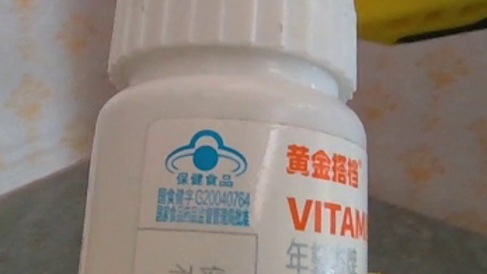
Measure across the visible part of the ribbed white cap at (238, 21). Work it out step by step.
Real span ≈ 3.7 cm
Edges: (115, 14), (355, 28)
Span in the image = sqrt((355 - 115)^2 + (28 - 14)^2) = 240 px
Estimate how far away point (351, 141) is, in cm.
7.6
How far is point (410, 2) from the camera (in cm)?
16.5
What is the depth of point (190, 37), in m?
0.073
